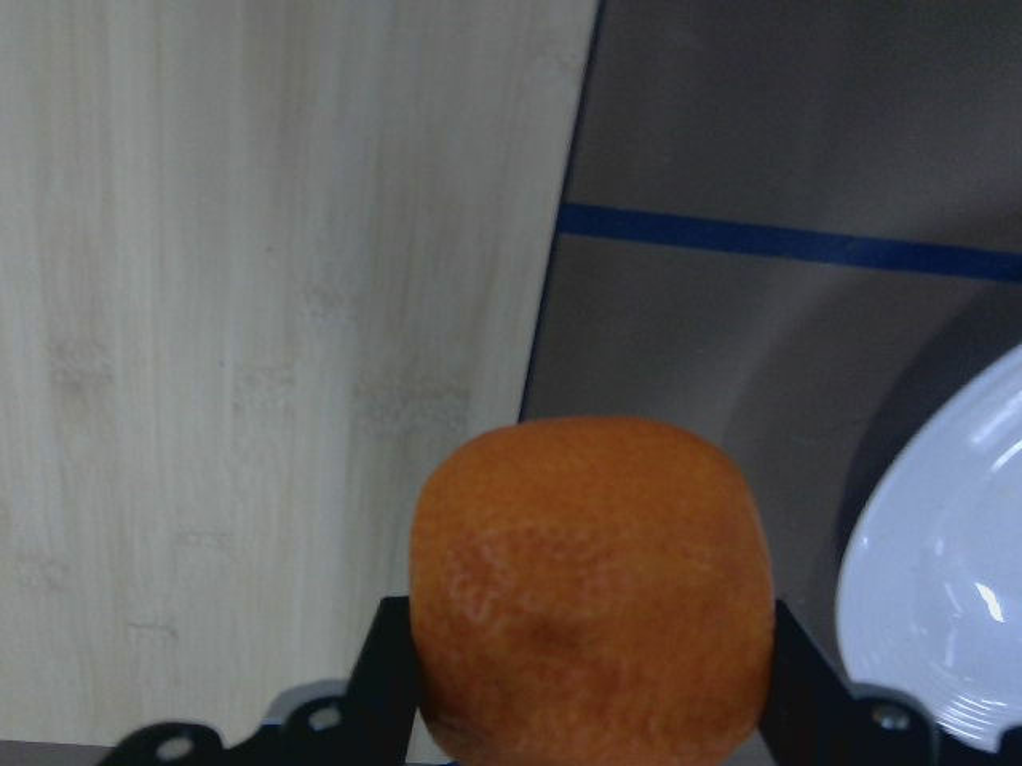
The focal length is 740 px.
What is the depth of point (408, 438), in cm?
23.7
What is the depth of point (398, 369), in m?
0.229
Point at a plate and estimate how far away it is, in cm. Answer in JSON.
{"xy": [931, 567], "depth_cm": 27.4}
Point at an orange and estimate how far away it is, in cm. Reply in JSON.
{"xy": [594, 589], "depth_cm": 12.7}
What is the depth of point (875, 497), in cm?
26.0
